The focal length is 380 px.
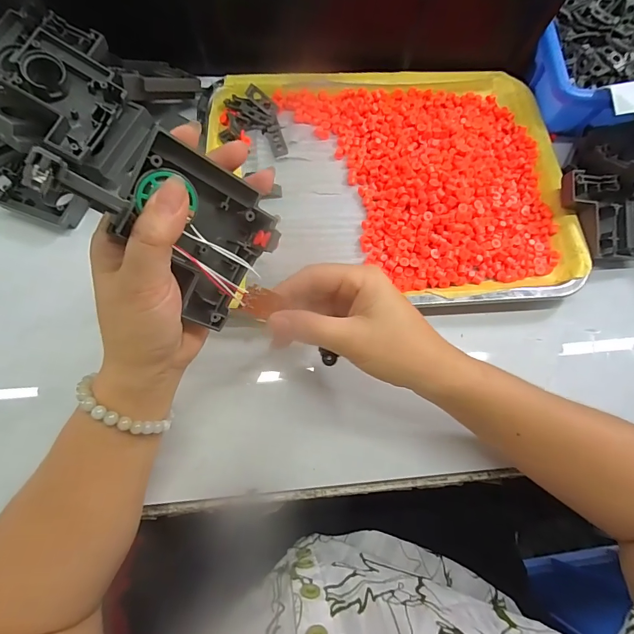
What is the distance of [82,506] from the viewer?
223mm

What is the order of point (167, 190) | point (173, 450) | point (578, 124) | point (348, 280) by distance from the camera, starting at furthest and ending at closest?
point (578, 124), point (173, 450), point (348, 280), point (167, 190)

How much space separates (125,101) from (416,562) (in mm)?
480

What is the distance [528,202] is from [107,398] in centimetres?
39.5

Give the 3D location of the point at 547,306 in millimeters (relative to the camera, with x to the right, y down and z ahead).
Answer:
(215, -10, 356)

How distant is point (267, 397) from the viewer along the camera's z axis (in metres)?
0.319

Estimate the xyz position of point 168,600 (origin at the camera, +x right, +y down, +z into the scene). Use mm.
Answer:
(-193, 368, 494)

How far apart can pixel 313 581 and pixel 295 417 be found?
112 mm

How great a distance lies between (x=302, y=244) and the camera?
0.361m

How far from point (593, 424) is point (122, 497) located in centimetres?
30.2

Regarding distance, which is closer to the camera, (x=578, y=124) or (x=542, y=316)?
(x=542, y=316)

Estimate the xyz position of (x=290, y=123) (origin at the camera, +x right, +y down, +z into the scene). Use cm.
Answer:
(-2.7, -20.0, 39.4)

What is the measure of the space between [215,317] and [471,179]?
0.280 metres

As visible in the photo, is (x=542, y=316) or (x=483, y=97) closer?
(x=542, y=316)

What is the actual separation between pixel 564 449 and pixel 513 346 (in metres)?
0.114

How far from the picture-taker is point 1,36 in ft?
1.093

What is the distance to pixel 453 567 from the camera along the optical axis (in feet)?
1.195

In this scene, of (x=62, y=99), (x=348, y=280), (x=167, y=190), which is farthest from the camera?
(x=62, y=99)

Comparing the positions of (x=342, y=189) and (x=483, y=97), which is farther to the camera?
(x=483, y=97)

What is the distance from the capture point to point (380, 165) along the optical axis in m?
0.375

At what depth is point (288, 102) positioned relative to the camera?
15.73 inches

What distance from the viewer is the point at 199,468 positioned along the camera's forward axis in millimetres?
297

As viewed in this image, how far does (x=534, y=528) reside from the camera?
81.3 cm
